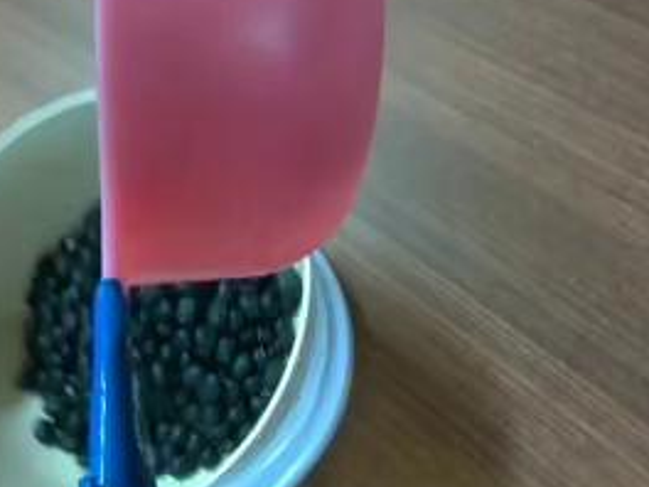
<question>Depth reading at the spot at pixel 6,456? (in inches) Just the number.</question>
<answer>11.7</answer>
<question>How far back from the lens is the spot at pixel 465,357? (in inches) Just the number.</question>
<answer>13.4</answer>
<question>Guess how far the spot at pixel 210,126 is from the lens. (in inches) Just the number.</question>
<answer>4.1</answer>
